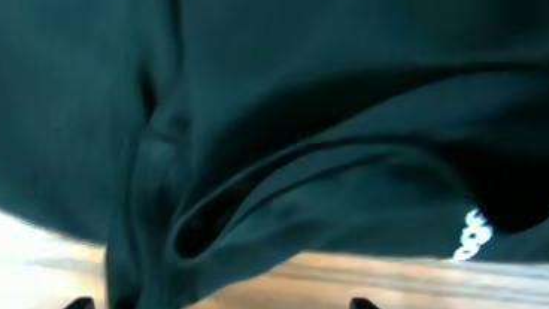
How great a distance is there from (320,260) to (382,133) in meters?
0.084

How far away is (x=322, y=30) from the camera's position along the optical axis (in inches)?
5.81

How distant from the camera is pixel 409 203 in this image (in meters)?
0.190

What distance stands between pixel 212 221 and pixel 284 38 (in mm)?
79

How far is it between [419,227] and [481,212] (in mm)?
24

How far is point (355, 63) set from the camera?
0.158m

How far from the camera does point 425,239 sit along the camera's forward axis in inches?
8.36

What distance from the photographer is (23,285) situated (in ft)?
0.764

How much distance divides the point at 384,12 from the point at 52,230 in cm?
16.1

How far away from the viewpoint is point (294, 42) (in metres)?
0.149

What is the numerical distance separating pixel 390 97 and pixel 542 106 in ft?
0.177

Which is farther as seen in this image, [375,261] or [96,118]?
[375,261]

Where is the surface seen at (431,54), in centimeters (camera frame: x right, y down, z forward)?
(4.9, -3.2, 15.8)

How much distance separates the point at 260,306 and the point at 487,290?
0.119m

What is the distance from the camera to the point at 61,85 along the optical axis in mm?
156

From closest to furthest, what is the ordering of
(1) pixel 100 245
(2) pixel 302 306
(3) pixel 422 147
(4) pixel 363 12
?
(4) pixel 363 12 → (3) pixel 422 147 → (1) pixel 100 245 → (2) pixel 302 306

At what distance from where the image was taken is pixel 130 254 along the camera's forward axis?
0.199m

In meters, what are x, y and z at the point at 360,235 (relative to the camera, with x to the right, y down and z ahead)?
(0.035, 0.034, 0.207)

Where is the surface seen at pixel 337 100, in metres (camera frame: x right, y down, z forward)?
(0.021, -0.018, 0.167)

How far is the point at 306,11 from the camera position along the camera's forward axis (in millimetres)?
143

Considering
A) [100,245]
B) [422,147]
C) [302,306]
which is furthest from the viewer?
[302,306]

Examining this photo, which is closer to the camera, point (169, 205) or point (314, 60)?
point (314, 60)

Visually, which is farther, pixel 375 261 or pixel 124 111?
pixel 375 261
